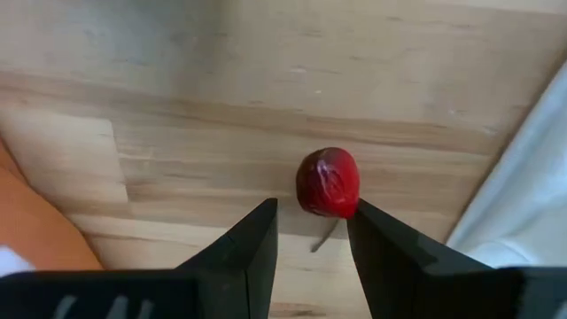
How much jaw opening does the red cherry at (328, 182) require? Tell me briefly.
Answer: The true width of the red cherry at (328, 182) is 21 millimetres.
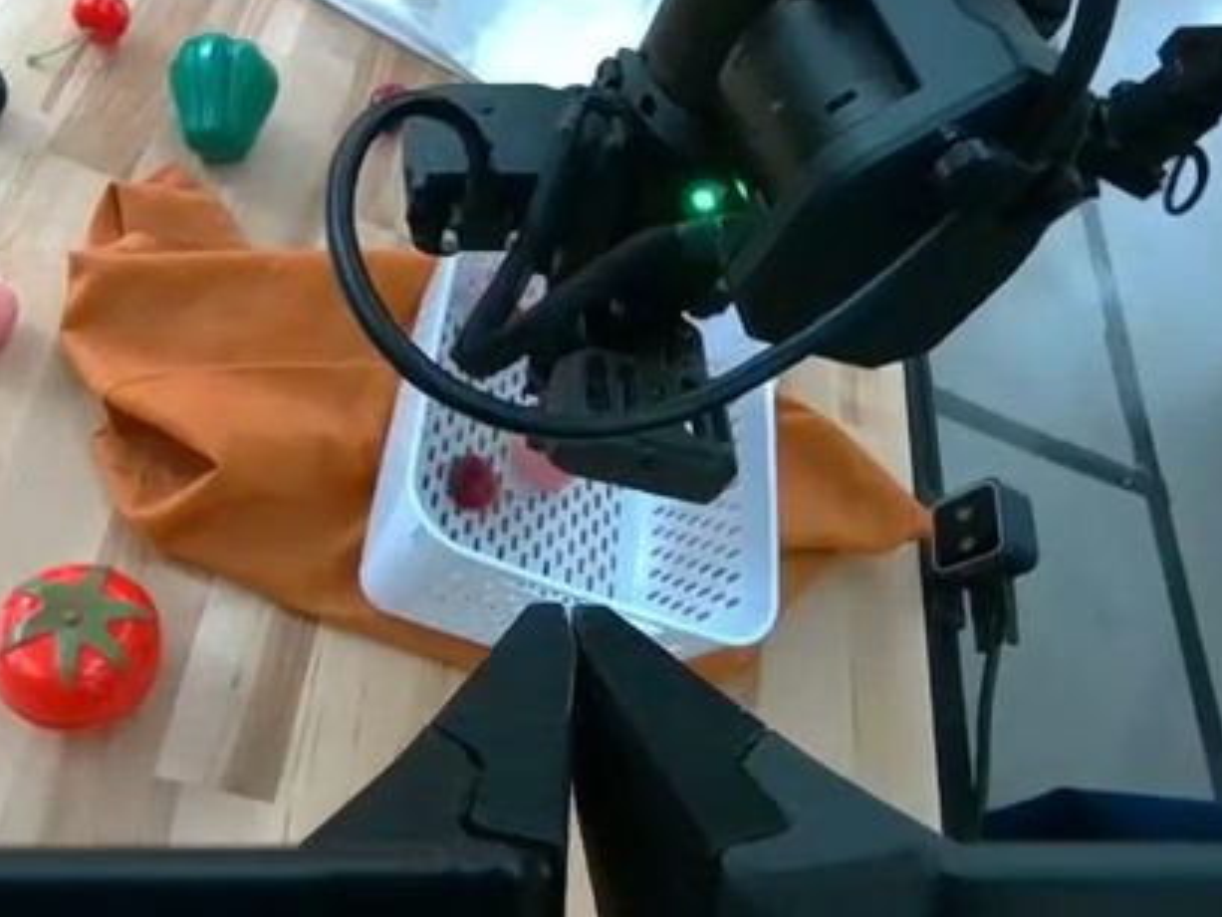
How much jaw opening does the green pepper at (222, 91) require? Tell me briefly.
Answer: The true width of the green pepper at (222, 91) is 47 millimetres.
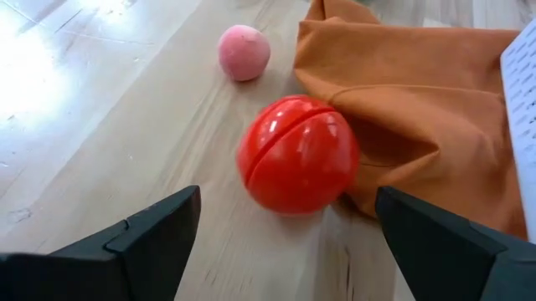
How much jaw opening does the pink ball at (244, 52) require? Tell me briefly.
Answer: The true width of the pink ball at (244, 52) is 32 millimetres.
